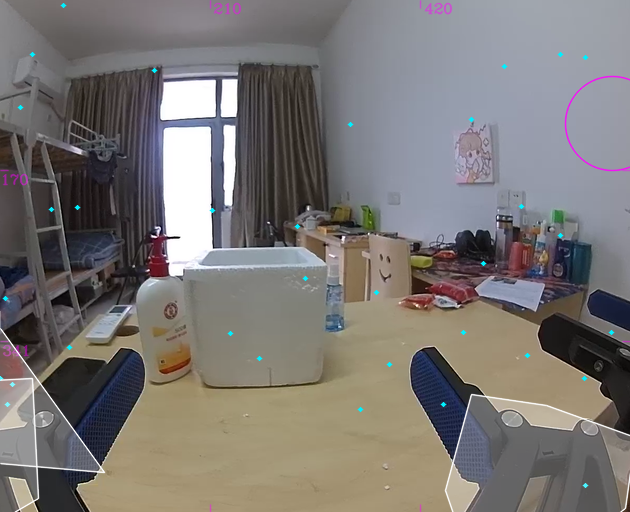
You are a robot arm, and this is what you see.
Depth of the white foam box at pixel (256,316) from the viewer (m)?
0.37 m
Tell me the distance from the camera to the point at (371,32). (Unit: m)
2.33 m
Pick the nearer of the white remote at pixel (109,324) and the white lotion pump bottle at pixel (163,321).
The white lotion pump bottle
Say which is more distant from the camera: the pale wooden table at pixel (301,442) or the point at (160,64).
The point at (160,64)
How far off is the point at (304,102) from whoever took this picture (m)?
3.71 m
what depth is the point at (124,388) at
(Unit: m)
0.08 m
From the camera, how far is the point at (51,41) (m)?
2.16 m
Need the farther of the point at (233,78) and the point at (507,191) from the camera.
The point at (233,78)
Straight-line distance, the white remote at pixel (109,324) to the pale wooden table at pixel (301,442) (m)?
0.43 m
